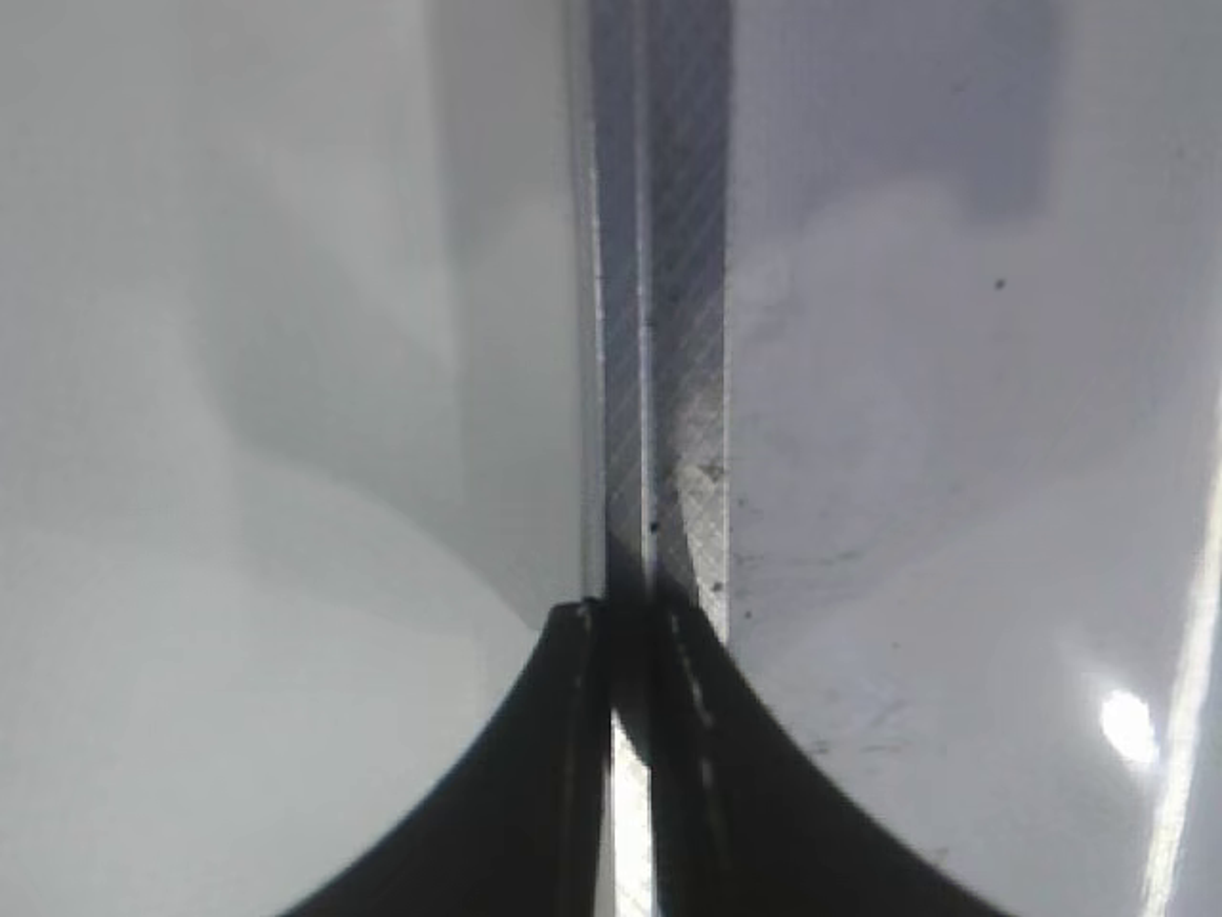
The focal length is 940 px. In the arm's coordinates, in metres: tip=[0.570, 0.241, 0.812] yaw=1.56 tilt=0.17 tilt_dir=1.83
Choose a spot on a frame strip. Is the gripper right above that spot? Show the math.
Frame strip: pixel (667, 287)
Spot straight below the gripper: (612, 637)
Offset right in the picture ≈ 0.006 m
Offset up in the picture ≈ 0.051 m
Picture right, in the arm's axes = (cos(yaw), sin(yaw)) = (cos(1.56), sin(1.56)) = (0.011, 1.000)
Picture up, in the arm's axes = (-sin(yaw), cos(yaw)) = (-1.000, 0.011)
Move = offset right × picture right + offset up × picture up = 0.006 × (0.011, 1.000) + 0.051 × (-1.000, 0.011) = (-0.051, 0.007) m
Target = tip + move = (0.570, 0.241) + (-0.051, 0.007) = (0.519, 0.248) m
Length of the move = √((-0.051)² + 0.007²) = 0.051 m
Lined up (within 0.02 m)? 0.051 ≥ 0.02, so no
